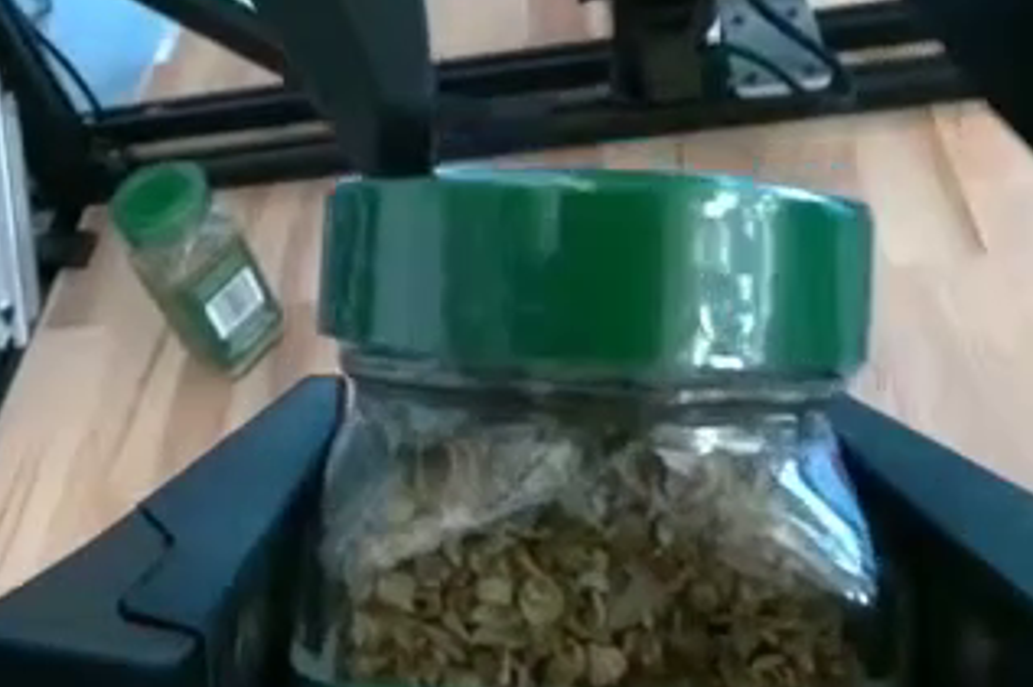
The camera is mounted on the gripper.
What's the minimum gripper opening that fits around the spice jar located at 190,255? 47 mm
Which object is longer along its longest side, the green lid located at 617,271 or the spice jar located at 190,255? the spice jar
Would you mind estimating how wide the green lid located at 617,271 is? 13 mm
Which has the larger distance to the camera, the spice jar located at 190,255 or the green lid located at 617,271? the spice jar
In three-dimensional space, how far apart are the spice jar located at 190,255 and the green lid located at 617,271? 422 mm
